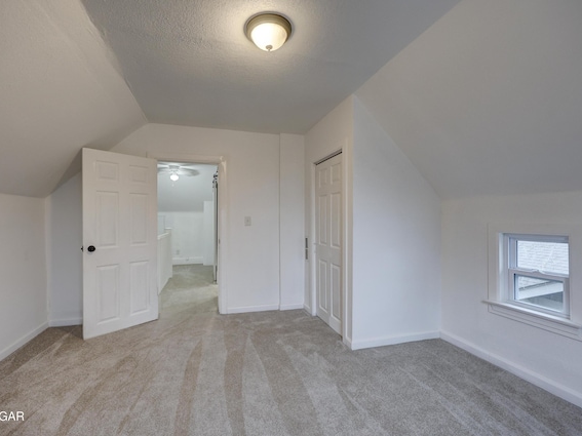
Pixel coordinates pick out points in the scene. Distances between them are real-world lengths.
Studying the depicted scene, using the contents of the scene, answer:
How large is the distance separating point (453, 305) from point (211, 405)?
2.31m

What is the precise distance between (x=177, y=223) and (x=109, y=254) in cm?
465

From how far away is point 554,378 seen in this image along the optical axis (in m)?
2.00

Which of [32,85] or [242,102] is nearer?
[32,85]

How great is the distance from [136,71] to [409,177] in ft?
8.29

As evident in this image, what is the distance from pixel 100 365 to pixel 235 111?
2.58m

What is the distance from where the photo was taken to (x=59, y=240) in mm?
2968

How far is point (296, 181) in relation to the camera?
12.1ft

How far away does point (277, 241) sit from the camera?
3.65m

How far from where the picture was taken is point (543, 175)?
1.99m

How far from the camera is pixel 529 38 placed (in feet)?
4.85

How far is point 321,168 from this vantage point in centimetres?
330

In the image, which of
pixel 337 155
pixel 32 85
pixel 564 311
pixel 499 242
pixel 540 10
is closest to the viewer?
pixel 540 10

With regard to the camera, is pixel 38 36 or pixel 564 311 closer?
pixel 38 36

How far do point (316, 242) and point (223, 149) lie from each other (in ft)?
5.33

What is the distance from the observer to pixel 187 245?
736 cm

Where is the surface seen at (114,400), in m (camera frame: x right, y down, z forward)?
(-1.14, 1.18, 1.76)

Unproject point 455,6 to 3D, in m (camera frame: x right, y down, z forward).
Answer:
(0.89, -1.15, 1.58)

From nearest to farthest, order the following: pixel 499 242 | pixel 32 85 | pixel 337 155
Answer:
pixel 32 85
pixel 499 242
pixel 337 155

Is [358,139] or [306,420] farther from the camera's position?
[358,139]

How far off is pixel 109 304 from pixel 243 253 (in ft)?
4.99

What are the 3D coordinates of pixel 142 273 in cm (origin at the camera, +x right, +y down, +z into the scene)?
(-167, 62, 306)

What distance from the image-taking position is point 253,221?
3555 mm
